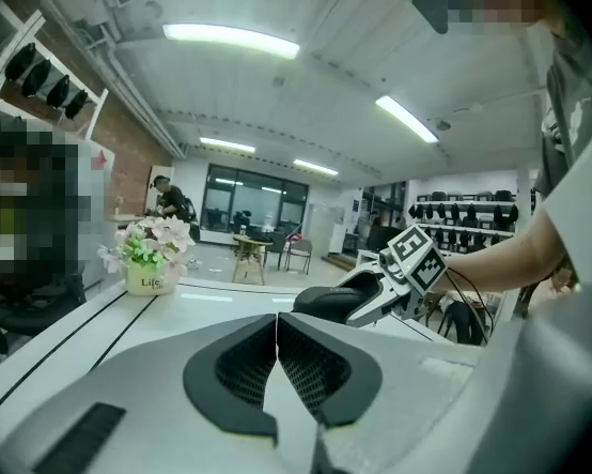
Operator: distance from camera to point (311, 154)?
Robot: About 3.45 m.
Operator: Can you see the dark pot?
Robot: Nope.
Operator: Locate any table with one point.
Robot: (183, 315)
Operator: Point to the flower pot.
Robot: (151, 261)
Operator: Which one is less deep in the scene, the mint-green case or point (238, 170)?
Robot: This image doesn't seem to have a mint-green case in it.
Operator: Which has the lower depth value, point (242, 132) or point (282, 101)?
Robot: Point (282, 101).
